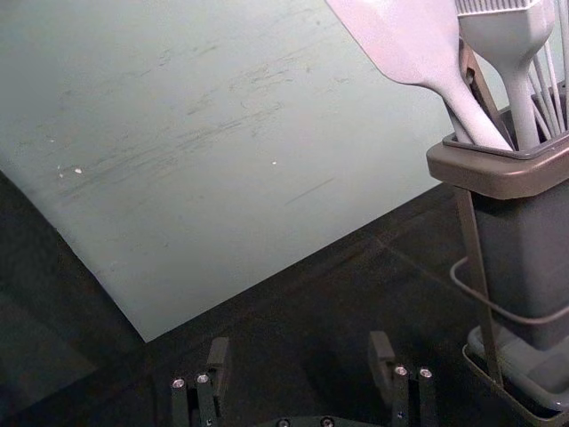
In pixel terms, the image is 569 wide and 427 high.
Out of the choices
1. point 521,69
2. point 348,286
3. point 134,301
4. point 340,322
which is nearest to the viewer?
point 521,69

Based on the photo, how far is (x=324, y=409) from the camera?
26.6 cm

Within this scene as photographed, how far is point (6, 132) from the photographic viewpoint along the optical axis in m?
0.545

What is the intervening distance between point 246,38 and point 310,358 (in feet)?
1.769

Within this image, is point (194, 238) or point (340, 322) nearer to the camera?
point (340, 322)

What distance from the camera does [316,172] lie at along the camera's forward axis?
0.744 meters

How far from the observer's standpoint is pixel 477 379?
24.8 centimetres

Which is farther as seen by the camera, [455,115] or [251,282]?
[251,282]

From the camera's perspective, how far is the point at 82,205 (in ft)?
2.008

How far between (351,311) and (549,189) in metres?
0.227

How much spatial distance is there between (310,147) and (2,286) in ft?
1.876

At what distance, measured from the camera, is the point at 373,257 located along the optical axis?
392 mm

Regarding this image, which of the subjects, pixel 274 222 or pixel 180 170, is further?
pixel 274 222

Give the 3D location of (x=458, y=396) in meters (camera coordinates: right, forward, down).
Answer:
(0.120, 0.242, 0.131)

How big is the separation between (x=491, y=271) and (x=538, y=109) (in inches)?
3.44

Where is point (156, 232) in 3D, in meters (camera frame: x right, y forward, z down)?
(-0.247, 0.670, 0.047)

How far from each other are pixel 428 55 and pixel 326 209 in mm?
629

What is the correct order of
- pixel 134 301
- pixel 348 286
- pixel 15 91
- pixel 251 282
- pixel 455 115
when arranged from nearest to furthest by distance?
1. pixel 455 115
2. pixel 348 286
3. pixel 15 91
4. pixel 134 301
5. pixel 251 282

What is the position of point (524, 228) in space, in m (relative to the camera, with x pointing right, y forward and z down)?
(0.107, 0.156, 0.009)

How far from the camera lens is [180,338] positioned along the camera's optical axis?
0.396 meters

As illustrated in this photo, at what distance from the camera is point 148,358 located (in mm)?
385

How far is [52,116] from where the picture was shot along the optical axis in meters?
0.558

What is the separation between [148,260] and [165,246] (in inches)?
1.67
